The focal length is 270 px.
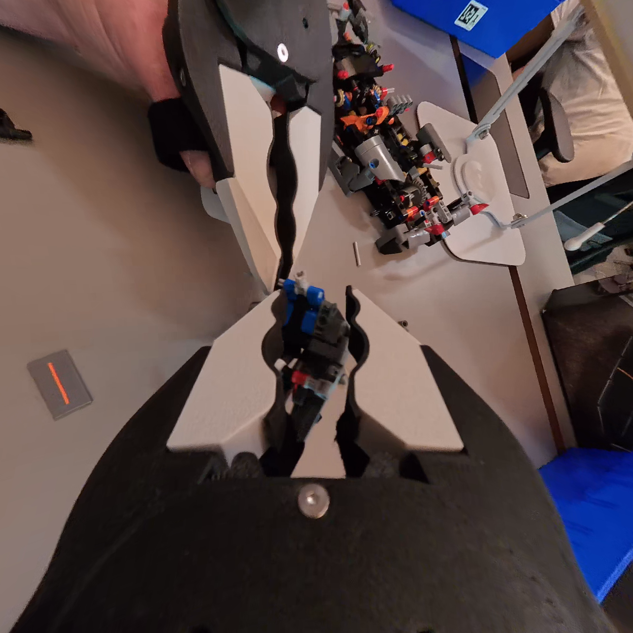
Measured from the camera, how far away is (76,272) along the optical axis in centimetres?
15.8

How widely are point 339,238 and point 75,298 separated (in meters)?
0.197

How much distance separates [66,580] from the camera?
4.3 centimetres

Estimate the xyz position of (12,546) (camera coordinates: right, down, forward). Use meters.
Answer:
(-0.143, 0.108, 0.124)

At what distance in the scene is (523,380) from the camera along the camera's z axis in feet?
1.052

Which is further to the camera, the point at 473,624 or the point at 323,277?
the point at 323,277

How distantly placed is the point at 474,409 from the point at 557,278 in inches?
19.03

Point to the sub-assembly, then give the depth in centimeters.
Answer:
(313, 342), 14.1 centimeters

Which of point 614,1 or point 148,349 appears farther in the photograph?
point 614,1

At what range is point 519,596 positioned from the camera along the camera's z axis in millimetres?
39

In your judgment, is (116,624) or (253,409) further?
(253,409)

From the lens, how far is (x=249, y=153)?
122 millimetres

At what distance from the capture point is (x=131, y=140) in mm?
188

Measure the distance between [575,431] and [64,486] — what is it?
506 millimetres

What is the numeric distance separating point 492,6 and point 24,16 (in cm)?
58.6

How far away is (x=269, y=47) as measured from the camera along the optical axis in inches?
4.57

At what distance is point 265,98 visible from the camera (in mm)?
143

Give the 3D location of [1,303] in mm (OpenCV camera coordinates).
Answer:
(-168, -7, 141)
